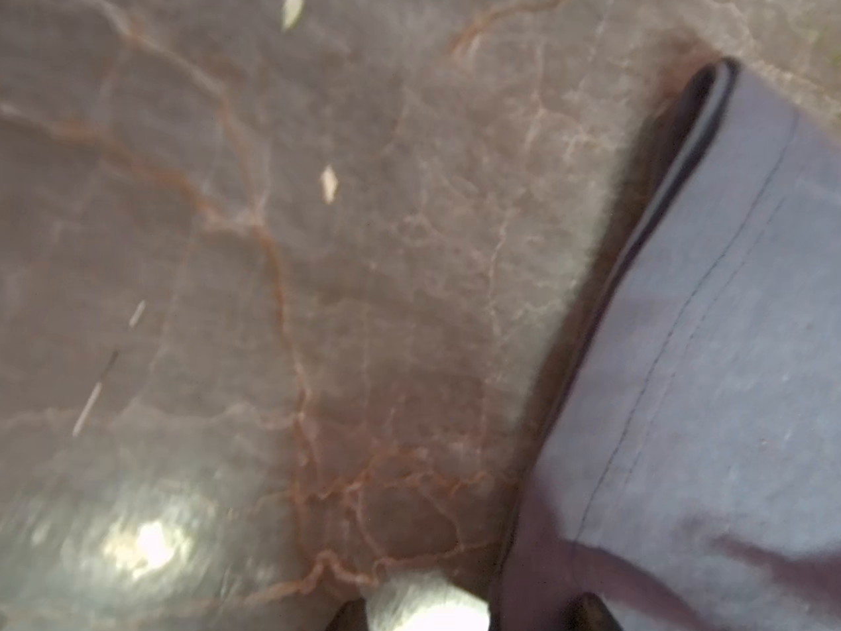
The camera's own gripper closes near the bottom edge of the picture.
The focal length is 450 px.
<question>How far from the tips of my gripper is the grey-blue cloth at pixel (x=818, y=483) in inches?</question>
<answer>3.7</answer>
